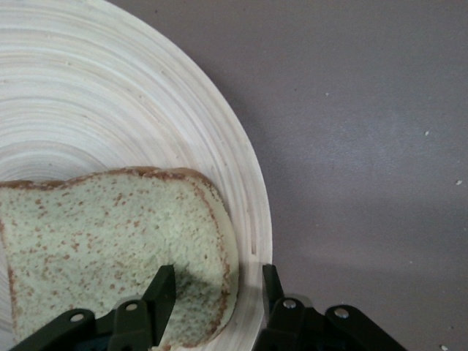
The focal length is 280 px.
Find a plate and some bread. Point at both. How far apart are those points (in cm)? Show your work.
Plate: pixel (99, 94), depth: about 16.9 cm
Bread: pixel (88, 239), depth: about 16.3 cm
Gap across the image: about 8.6 cm
Depth gap = 16.9 - 16.3 = 0.6 cm
Distance = sqrt(gap across the image^2 + depth gap^2) = sqrt(8.6^2 + 0.6^2) = 8.6 cm
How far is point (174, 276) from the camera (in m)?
0.158
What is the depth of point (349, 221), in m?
0.189
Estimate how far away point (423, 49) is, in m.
0.185
